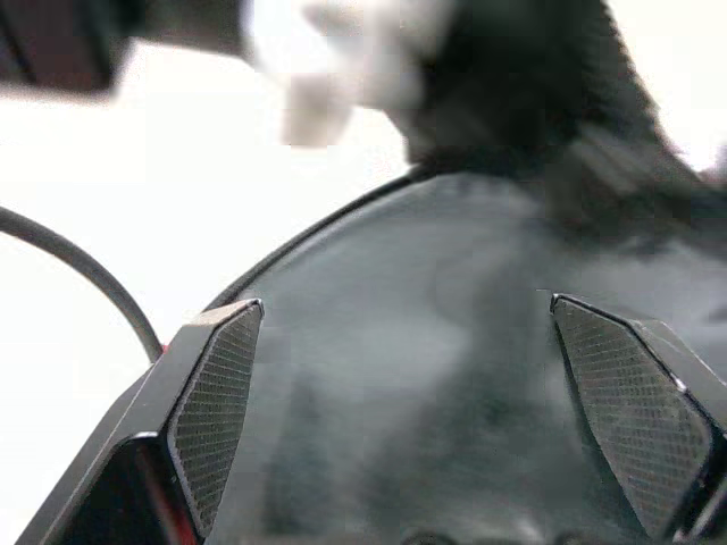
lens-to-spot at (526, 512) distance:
8.7 cm
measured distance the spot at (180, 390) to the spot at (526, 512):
7.0 cm
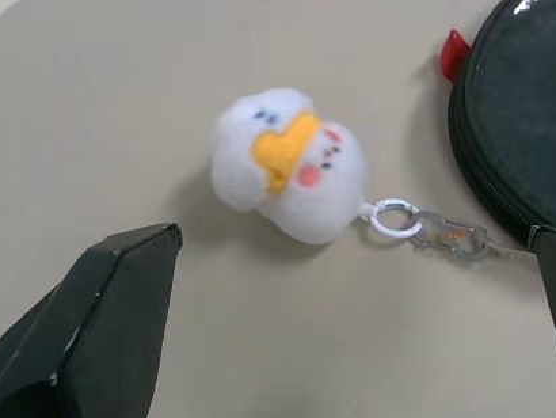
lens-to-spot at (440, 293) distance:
20.5 cm
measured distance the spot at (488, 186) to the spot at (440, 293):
4.6 cm
